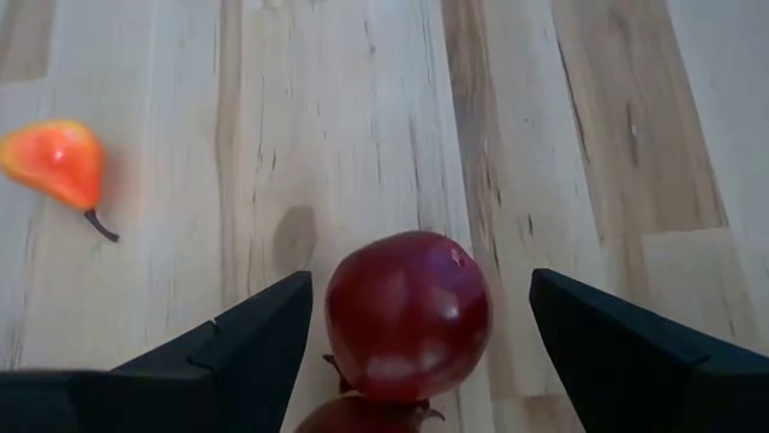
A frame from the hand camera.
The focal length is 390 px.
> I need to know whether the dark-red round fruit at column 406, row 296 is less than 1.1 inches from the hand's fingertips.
Yes.
